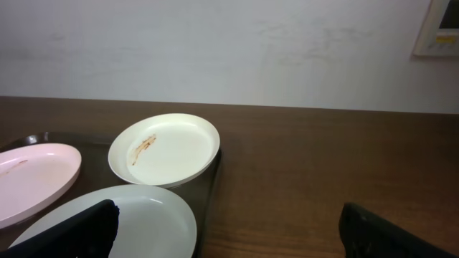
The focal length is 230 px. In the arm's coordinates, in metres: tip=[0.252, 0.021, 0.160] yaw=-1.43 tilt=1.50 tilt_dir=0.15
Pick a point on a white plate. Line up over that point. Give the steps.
White plate: at (163, 150)
Going straight down, the gripper lands: below the picture
Gap right in the picture: about -0.122 m
Gap up in the picture: about 0.283 m
Picture right, in the arm's axes = (cos(yaw), sin(yaw)) = (cos(-1.43), sin(-1.43)) = (0.140, -0.990)
Picture up, in the arm's axes = (-sin(yaw), cos(yaw)) = (0.990, 0.140)
Move = gap right * picture right + gap up * picture up = -0.122 * (0.140, -0.990) + 0.283 * (0.990, 0.140) = (0.263, 0.160) m
Target = tip + move = (0.252, 0.021) + (0.263, 0.160) = (0.515, 0.181) m
Distance to move = sqrt(0.263^2 + 0.160^2) = 0.308 m
Already lined up (within 0.02 m)? 0.308 >= 0.02, so no
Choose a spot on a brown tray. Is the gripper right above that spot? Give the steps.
Brown tray: at (96, 178)
Going straight down, the gripper lands: below the picture
Gap right in the picture: about -0.216 m
Gap up in the picture: about 0.220 m
Picture right, in the arm's axes = (cos(yaw), sin(yaw)) = (cos(-1.43), sin(-1.43)) = (0.140, -0.990)
Picture up, in the arm's axes = (-sin(yaw), cos(yaw)) = (0.990, 0.140)
Move = gap right * picture right + gap up * picture up = -0.216 * (0.140, -0.990) + 0.220 * (0.990, 0.140) = (0.188, 0.245) m
Target = tip + move = (0.252, 0.021) + (0.188, 0.245) = (0.440, 0.266) m
Distance to move = sqrt(0.188^2 + 0.245^2) = 0.309 m
Lined up (within 0.02 m)? 0.309 >= 0.02, so no
